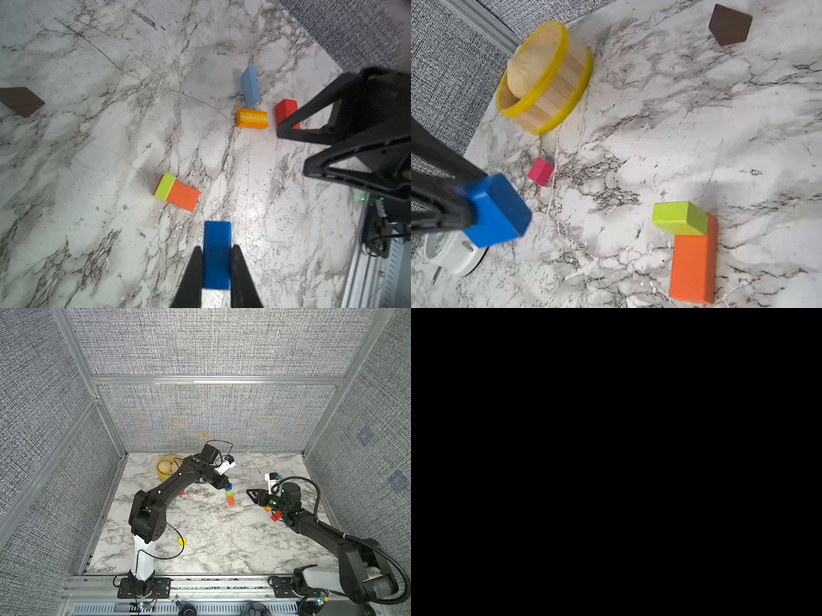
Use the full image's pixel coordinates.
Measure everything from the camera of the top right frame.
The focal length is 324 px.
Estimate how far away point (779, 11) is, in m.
0.306
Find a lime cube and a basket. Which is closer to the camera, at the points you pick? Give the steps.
Lime cube: pixel (678, 217), depth ≈ 22.6 cm
Basket: pixel (556, 95), depth ≈ 46.5 cm
Depths: 22.6 < 46.5
Closer: lime cube
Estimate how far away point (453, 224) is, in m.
0.153
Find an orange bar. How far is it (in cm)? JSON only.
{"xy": [691, 261], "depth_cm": 23.8}
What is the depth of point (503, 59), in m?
0.861
